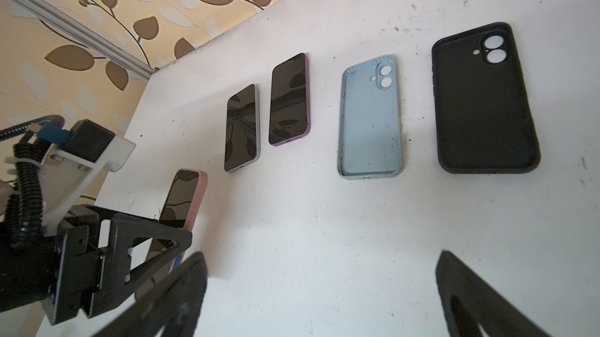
Operator: Along the approach vector, what's the offset from the TCP to the purple phone?
A: 29.0 centimetres
B: 57.6 centimetres
Robot: A
Operator: how far left or right do the fingers have to go to be in line with the purple phone
A: 4.7 centimetres to the left
B: 4.7 centimetres to the right
Robot: A
Operator: gripper has to go left to reach the black case at pixel (484,121)?
A: Yes
B: No
Robot: B
Operator: The black case at pixel (484,121) — how far ahead of the fingertips along the approach axis?
A: 7.1 centimetres
B: 13.6 centimetres
C: 25.8 centimetres
Robot: B
Operator: In 3D, how far are the fingertips from the blue case at pixel (368,131)?
A: 4.7 centimetres
B: 40.6 centimetres
C: 9.6 centimetres
D: 19.8 centimetres
Robot: D
